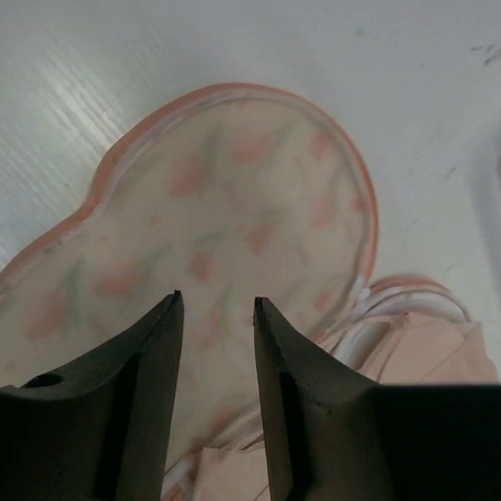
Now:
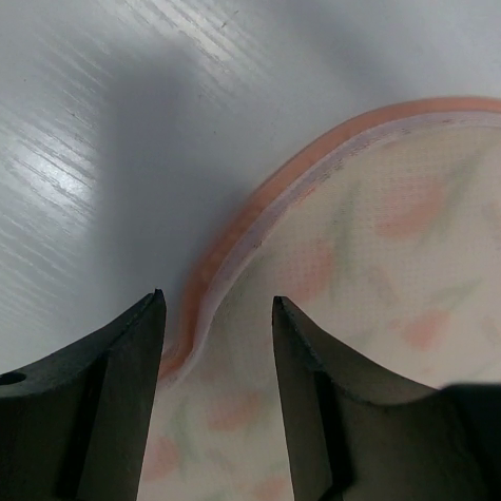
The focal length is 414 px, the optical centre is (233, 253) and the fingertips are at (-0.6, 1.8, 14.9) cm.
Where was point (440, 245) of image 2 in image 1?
[268, 177]
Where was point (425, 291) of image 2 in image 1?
[259, 208]
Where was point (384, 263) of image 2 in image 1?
[234, 180]
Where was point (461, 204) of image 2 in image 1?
[281, 152]
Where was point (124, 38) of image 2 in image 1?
out of view
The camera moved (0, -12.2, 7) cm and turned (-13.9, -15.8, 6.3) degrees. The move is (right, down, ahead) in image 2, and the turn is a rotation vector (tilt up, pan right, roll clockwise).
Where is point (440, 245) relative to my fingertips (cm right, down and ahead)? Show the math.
Same point in image 1: (268, 177)
Lens distortion: small
Corrected for the turn = (268, 177) rotated by (13.9, 15.8, -6.3) degrees = (381, 46)
Disparity in y = 46 - 245 = -199 px
Pixels from centre = 46 - 253 = -207 px
Depth = (focal length · move down - pixels from centre · move ahead) / disparity = (414 · (-12.2) - (-207) · 7) / (-199) = (-5050.8 - (-1449)) / (-199) = -3601.8 / (-199) = 18.1 cm
Right of the camera = (x - centre x) · depth / focal length = (440 - 233) · 18.1 / 414 = 9.1 cm
Down from the camera = (y - centre y) · depth / focal length = (245 - 253) · 18.1 / 414 = -0.3 cm
From the fingertips = (right, down, depth) - fingertips = (9.1, -0.3, 18.1) - (-0.6, 1.8, 14.9) = (9.7, -2.1, 3.2) cm
Is that point where the fingertips would close? no
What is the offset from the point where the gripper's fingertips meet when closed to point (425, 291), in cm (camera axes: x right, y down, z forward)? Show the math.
Same point in image 1: (259, 208)
Lens distortion: small
Corrected for the turn = (259, 208) rotated by (13.9, 15.8, -6.3) degrees = (373, 85)
Disparity in y = 85 - 291 = -206 px
Pixels from centre = 85 - 253 = -168 px
Depth = (focal length · move down - pixels from centre · move ahead) / disparity = (414 · (-12.2) - (-168) · 7) / (-206) = (-5050.8 - (-1176)) / (-206) = -3874.8 / (-206) = 18.8 cm
Right of the camera = (x - centre x) · depth / focal length = (425 - 233) · 18.8 / 414 = 8.7 cm
Down from the camera = (y - centre y) · depth / focal length = (291 - 253) · 18.8 / 414 = 1.7 cm
From the fingertips = (right, down, depth) - fingertips = (8.7, 1.7, 18.8) - (-0.6, 1.8, 14.9) = (9.3, -0.1, 3.9) cm
Is that point where the fingertips would close? no
